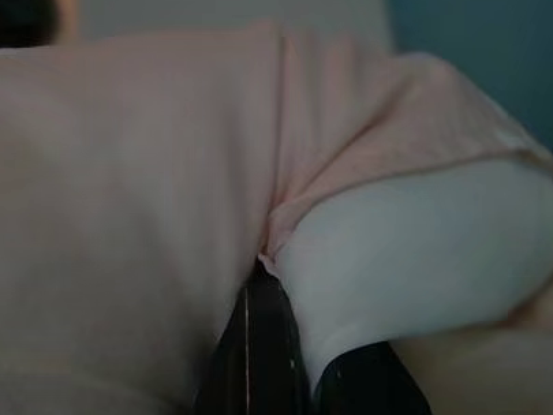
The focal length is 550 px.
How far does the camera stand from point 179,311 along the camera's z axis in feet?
0.29

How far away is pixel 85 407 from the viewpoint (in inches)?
2.85

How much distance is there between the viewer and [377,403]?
70 mm

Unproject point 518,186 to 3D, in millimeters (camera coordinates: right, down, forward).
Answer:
(45, -4, 106)

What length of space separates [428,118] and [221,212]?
4.6 cm

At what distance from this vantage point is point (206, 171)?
0.10 meters

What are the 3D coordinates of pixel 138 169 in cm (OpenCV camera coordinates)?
(-2.5, -0.7, 9.9)

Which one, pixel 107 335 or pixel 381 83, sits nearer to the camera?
pixel 107 335

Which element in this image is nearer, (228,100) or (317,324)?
(317,324)

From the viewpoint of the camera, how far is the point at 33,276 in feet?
0.26

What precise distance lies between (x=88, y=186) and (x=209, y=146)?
2.4 cm

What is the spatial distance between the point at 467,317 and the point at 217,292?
0.135 feet

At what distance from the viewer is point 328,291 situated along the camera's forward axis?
8.6cm

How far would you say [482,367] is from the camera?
3.77 inches

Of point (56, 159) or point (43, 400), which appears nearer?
point (43, 400)

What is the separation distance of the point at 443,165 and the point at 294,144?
29mm

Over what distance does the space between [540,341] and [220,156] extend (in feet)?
0.22

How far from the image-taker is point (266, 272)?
93mm

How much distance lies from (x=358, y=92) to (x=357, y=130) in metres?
0.01

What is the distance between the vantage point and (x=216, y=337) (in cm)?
9.1

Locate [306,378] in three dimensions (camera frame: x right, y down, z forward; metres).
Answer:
(0.004, 0.023, 0.075)
